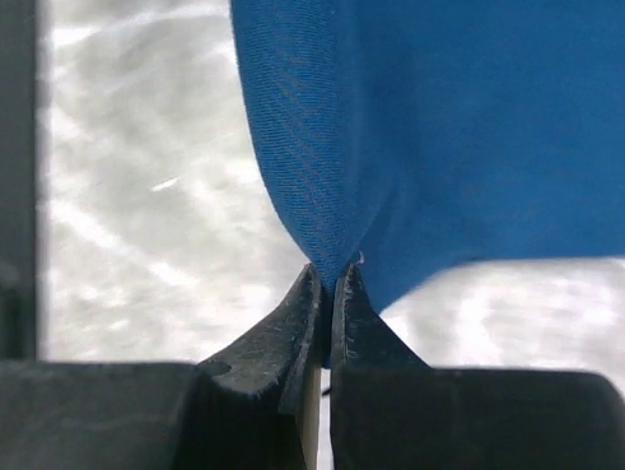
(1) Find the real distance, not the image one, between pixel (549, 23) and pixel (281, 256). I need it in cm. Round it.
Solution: about 18 cm
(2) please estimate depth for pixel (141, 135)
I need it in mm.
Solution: about 280 mm
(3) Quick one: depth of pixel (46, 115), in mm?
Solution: about 289 mm
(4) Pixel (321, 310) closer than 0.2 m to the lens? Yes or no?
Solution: yes
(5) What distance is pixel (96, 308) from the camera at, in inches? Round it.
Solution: about 12 in
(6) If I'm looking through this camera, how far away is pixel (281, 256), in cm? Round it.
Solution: about 28 cm
